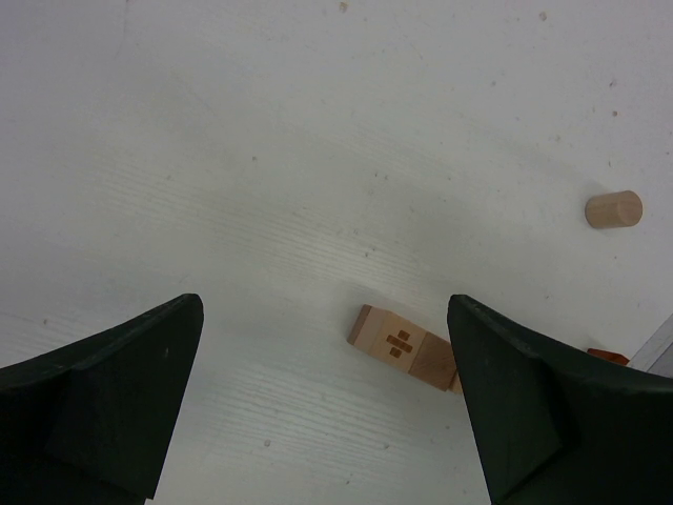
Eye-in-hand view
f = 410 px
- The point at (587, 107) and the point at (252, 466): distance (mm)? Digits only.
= 398
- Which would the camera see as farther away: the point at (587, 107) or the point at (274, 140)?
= point at (587, 107)
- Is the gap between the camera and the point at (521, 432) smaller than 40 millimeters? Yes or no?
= No.
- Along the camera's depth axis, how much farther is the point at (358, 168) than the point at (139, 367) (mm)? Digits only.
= 199
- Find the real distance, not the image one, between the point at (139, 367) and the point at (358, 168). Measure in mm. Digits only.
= 226
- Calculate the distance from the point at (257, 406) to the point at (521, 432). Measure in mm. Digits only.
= 211
